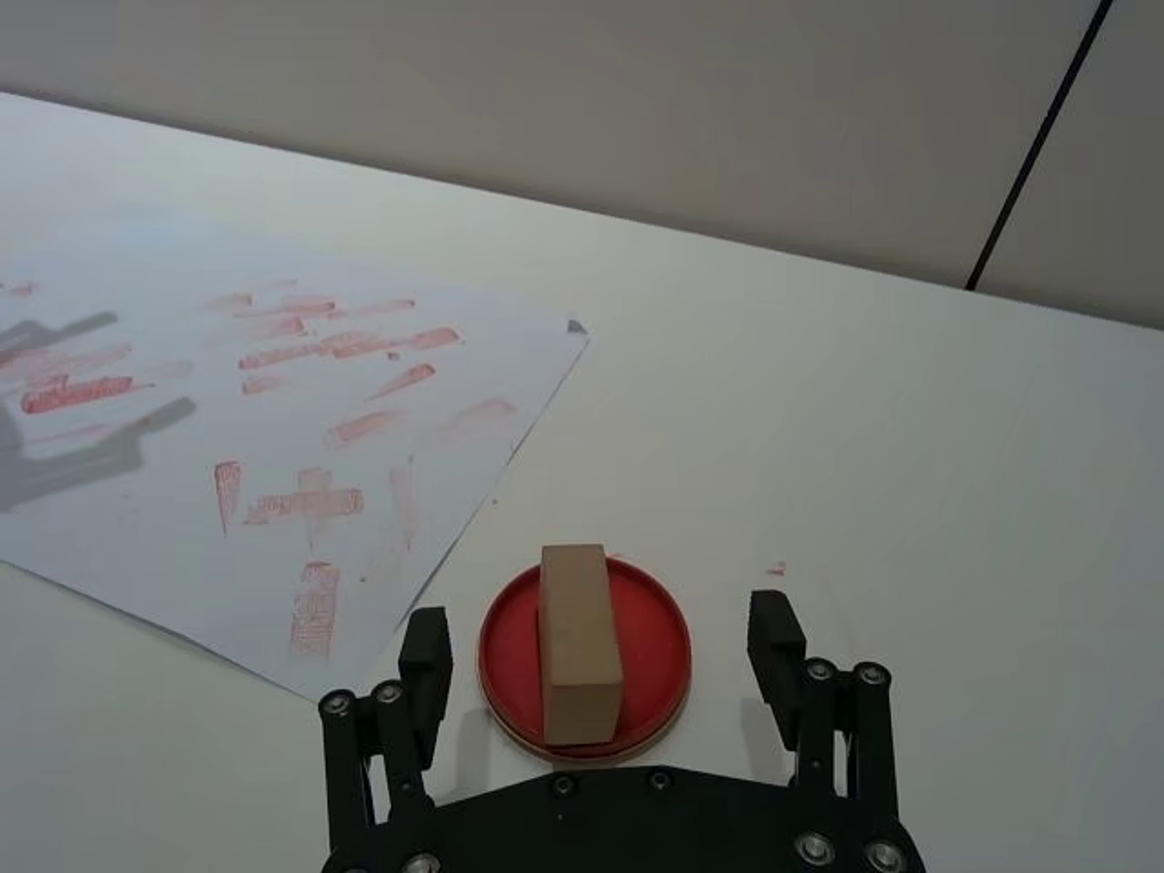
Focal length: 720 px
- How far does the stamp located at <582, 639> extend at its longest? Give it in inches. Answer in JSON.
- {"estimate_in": 2.1}
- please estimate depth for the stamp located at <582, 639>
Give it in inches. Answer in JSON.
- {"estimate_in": 7.1}
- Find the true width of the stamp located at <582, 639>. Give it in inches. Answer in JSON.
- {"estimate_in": 0.8}
